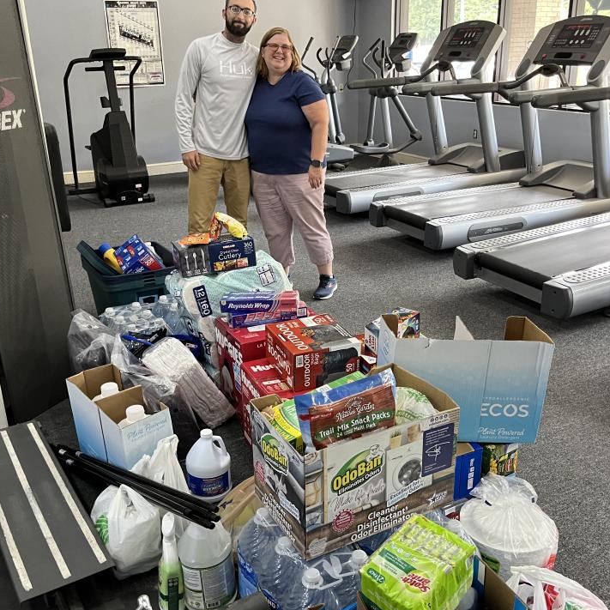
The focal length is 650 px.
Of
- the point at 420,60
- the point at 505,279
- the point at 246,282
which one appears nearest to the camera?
the point at 246,282

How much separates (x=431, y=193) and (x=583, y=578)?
423 centimetres

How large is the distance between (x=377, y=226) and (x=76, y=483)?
11.3 feet

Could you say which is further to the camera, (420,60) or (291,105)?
(420,60)

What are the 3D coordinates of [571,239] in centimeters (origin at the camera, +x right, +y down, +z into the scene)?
(172, -42, 423)

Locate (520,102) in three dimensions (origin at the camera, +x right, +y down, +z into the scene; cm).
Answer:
(149, -140, 457)

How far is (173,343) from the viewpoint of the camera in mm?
2800

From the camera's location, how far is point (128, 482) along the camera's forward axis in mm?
2067

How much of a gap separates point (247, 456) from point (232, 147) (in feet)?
6.33

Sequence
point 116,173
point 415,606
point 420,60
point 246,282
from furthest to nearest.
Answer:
1. point 420,60
2. point 116,173
3. point 246,282
4. point 415,606

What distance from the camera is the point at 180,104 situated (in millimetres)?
3714

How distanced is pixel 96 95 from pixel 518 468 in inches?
256

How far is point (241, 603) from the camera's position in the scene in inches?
43.2

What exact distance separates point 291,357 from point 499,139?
522 cm

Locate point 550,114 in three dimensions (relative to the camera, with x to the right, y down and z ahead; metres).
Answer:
(2.26, -1.76, 6.08)

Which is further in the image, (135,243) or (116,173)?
(116,173)

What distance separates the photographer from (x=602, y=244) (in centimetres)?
410

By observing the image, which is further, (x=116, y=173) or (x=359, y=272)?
(x=116, y=173)

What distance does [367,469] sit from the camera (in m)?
1.59

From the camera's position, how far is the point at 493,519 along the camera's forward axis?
5.87 feet

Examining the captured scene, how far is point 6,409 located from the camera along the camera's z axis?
2680 mm

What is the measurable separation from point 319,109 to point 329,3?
5.42 m

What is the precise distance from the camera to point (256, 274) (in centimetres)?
329
